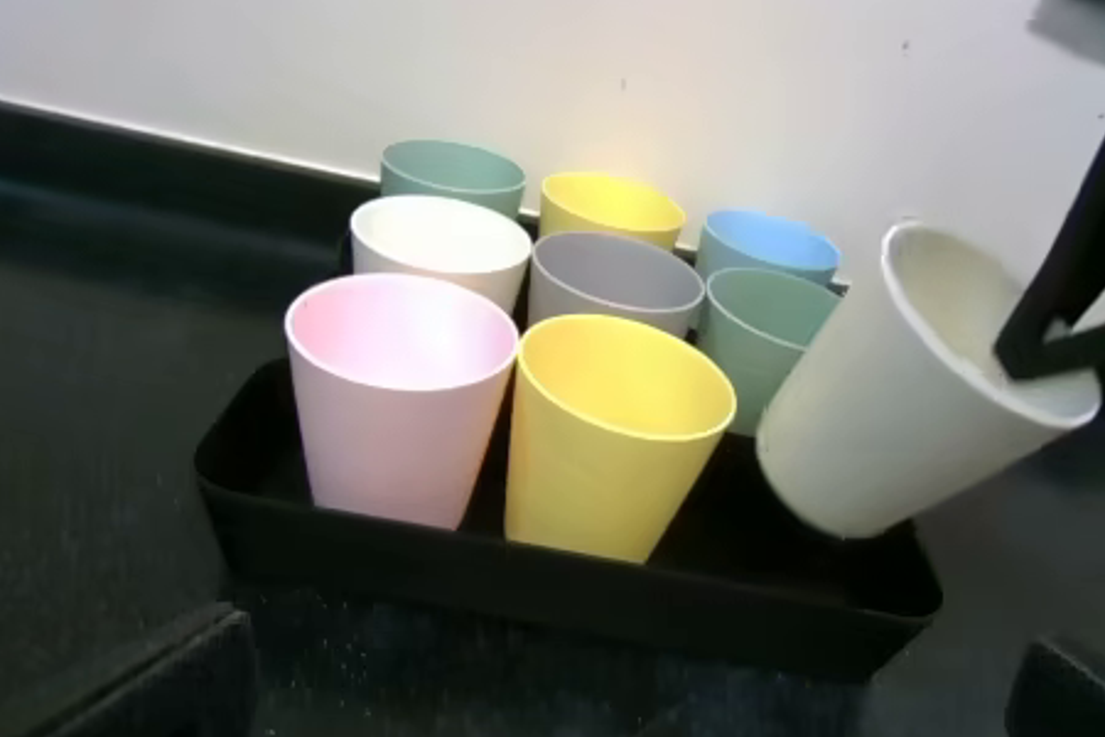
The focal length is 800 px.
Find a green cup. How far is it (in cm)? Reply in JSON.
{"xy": [759, 291], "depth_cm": 42.1}
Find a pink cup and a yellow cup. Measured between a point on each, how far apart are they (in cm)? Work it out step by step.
Pink cup: pixel (403, 340), depth ~ 30.9 cm
Yellow cup: pixel (590, 436), depth ~ 26.2 cm
Difference across the image ~ 8.1 cm
Depth difference = 30.9 - 26.2 = 4.7 cm
Straight-line distance = sqrt(difference across the image**2 + depth difference**2) = sqrt(8.1**2 + 4.7**2) = 9.4 cm
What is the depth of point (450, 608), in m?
0.292
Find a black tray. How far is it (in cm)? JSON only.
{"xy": [774, 595], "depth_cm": 28.1}
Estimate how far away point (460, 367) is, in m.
0.311
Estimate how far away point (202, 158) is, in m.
0.501
